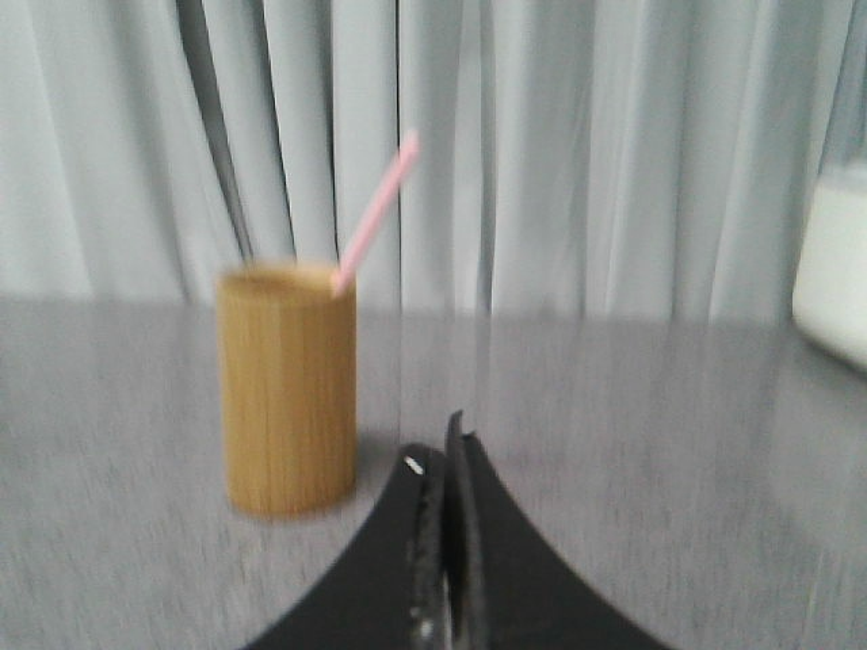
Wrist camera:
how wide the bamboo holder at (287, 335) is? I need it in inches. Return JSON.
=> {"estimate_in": 2.9}
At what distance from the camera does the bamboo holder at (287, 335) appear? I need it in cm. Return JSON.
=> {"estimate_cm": 36.3}
